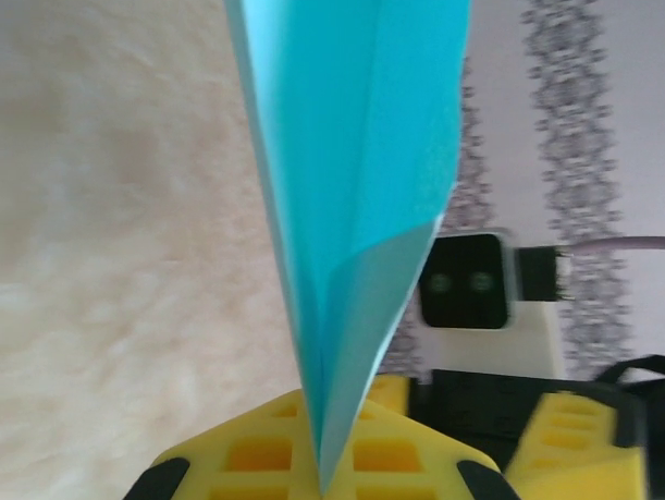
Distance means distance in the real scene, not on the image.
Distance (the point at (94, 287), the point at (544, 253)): 10.8 inches
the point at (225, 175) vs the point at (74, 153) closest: the point at (74, 153)
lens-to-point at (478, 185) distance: 21.6 inches
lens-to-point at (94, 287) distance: 11.3 inches
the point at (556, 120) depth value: 19.7 inches
